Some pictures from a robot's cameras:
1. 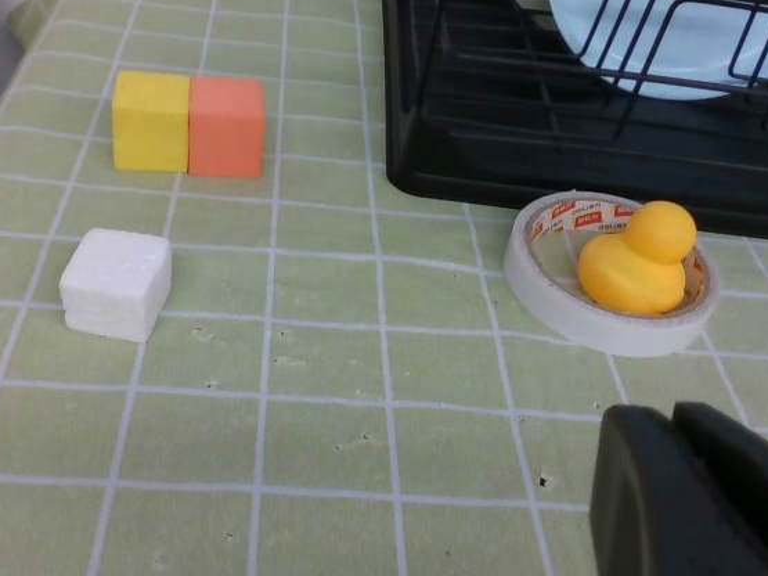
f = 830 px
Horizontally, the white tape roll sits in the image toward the right.
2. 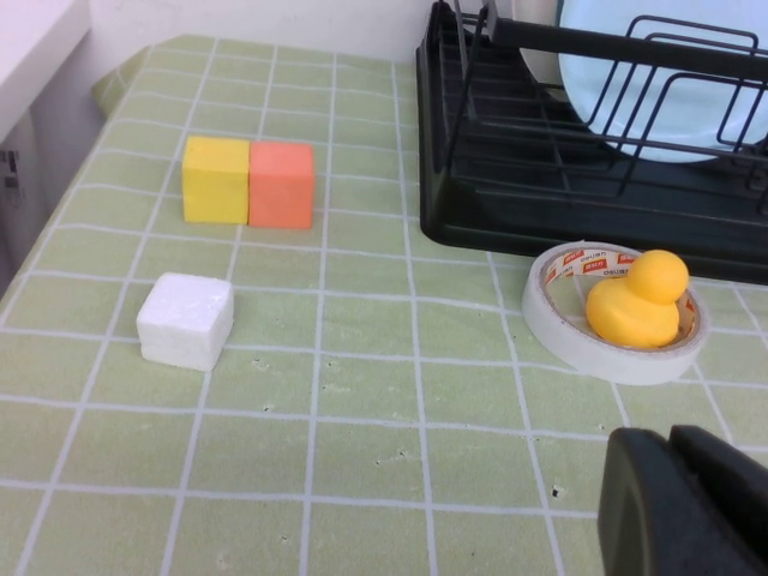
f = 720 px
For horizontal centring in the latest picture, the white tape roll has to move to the left.
